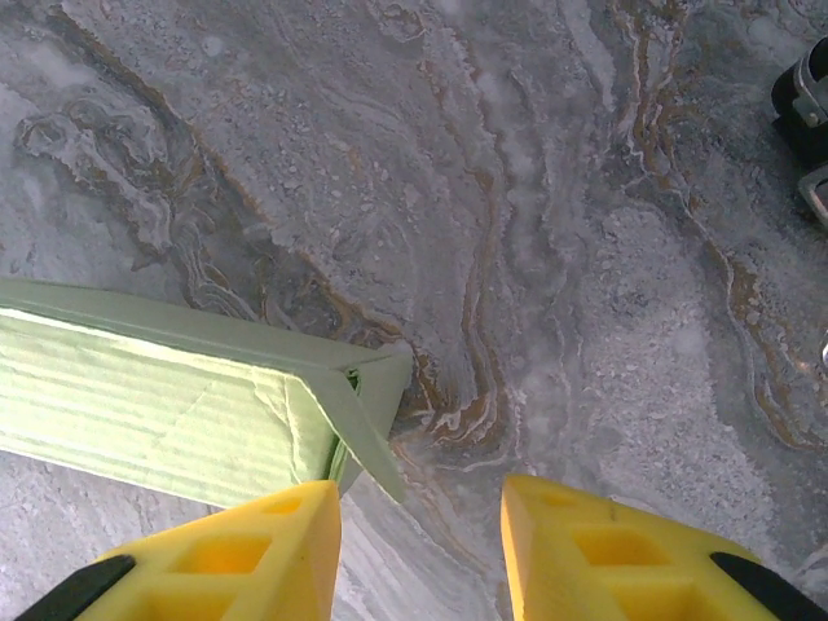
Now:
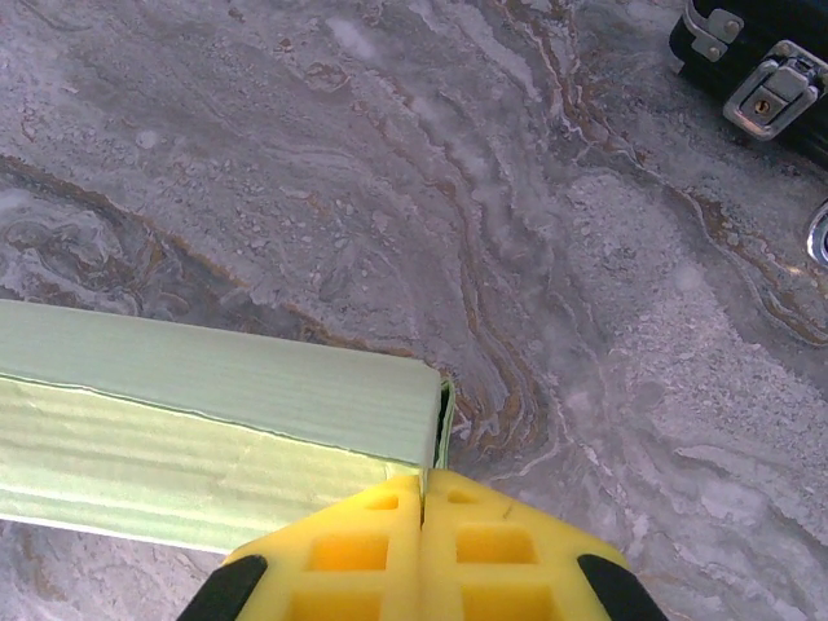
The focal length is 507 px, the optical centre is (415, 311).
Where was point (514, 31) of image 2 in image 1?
[613, 22]
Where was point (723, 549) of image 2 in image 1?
hidden
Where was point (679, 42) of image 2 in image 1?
[781, 94]
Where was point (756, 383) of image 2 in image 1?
[713, 462]
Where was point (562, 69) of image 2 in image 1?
[649, 80]
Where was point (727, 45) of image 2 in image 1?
[827, 117]
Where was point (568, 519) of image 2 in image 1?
[492, 521]
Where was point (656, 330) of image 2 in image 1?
[637, 383]
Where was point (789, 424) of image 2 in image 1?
[727, 509]
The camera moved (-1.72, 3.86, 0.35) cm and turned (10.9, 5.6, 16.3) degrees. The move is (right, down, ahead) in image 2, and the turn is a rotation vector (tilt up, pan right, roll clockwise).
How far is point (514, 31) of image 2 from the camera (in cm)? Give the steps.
Match in image 1: (613, 22)
Lens distortion: small
Corrected for the turn = (613, 22) rotated by (-10.9, -5.6, -16.3) degrees = (478, 111)
Parallax in y = 111 − 31 = 80 px
Pixels from centre = 111 − 311 = -200 px
Depth = (focal length × move down − pixels from centre × move ahead) ÷ parallax = (507 × 3.86 − (-200) × 0.35) ÷ 80 = (1957.02 − (-70)) ÷ 80 = 2027.02 ÷ 80 = 25.3 cm
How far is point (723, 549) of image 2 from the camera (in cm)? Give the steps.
Match in image 1: hidden, so can't triangulate
Depth ≈ 19.3 cm
